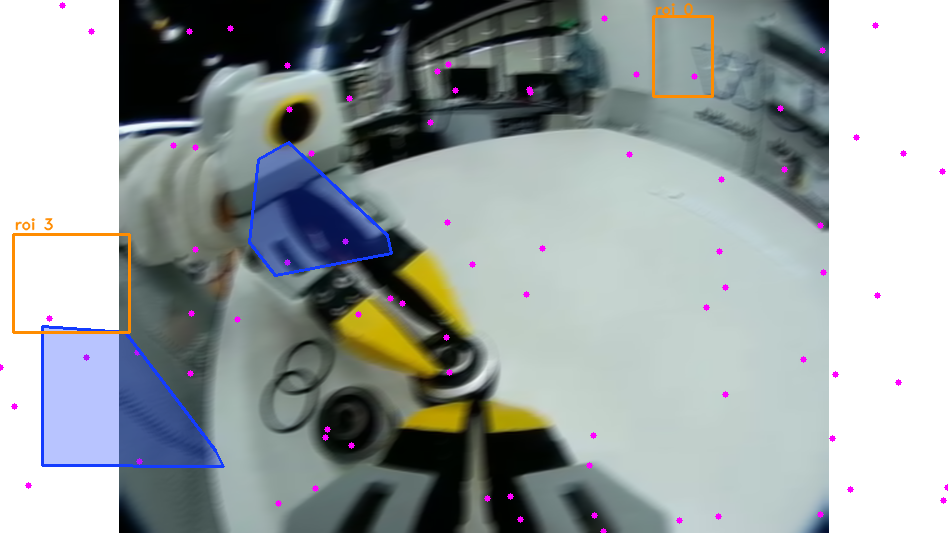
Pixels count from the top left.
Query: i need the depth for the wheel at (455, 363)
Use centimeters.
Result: 12.0
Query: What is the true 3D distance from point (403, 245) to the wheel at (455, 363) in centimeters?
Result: 6.4
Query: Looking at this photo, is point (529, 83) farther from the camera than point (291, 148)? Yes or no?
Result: yes
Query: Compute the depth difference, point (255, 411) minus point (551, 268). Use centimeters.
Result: -9.0
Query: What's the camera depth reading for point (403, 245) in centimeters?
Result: 13.3
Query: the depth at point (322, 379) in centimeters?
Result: 13.6
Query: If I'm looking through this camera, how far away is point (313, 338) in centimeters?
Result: 16.3
